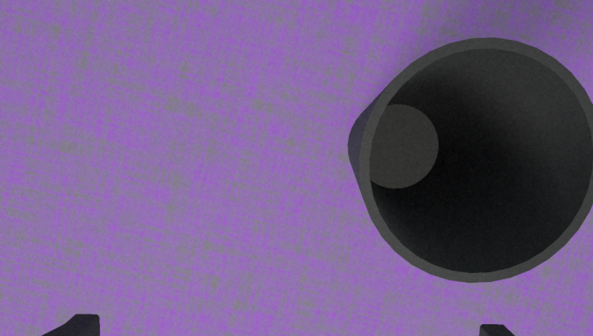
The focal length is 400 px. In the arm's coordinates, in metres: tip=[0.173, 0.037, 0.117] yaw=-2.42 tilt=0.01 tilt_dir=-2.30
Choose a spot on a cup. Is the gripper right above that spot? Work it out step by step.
Cup: pixel (477, 159)
Going straight down, the gripper lands at: (289, 229)
Offset right in the picture ≈ 0.080 m
Offset up in the picture ≈ 0.042 m
Picture right, in the arm's axes = (cos(yaw), sin(yaw)) = (cos(-2.42), sin(-2.42)) = (-0.751, -0.661)
Picture up, in the arm's axes = (-sin(yaw), cos(yaw)) = (0.661, -0.751)
Move = offset right × picture right + offset up × picture up = 0.080 × (-0.751, -0.661) + 0.042 × (0.661, -0.751) = (-0.032, -0.084) m
Target = tip + move = (0.173, 0.037) + (-0.032, -0.084) = (0.141, -0.047) m
Distance to move = √((-0.032)² + (-0.084)²) = 0.090 m
Lined up (within 0.02 m)? 0.090 ≥ 0.02, so no
